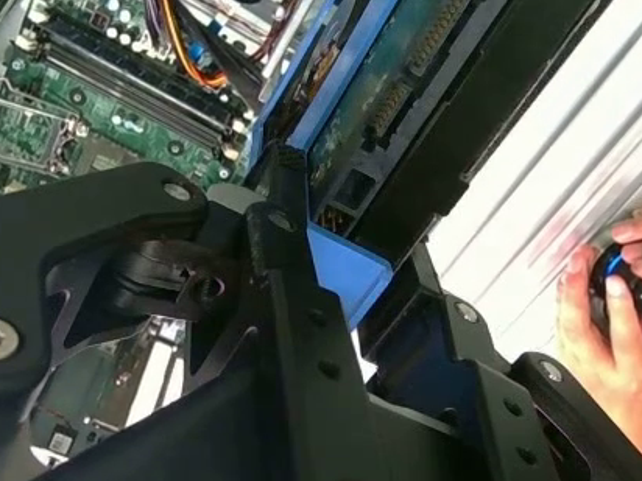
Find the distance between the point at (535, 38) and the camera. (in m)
0.109 m
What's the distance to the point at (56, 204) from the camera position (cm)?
8.9 cm
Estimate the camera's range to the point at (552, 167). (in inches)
18.5 in
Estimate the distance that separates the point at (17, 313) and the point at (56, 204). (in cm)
2.5 cm
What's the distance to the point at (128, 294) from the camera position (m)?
0.102 m
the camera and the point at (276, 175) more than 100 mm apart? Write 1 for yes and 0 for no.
1
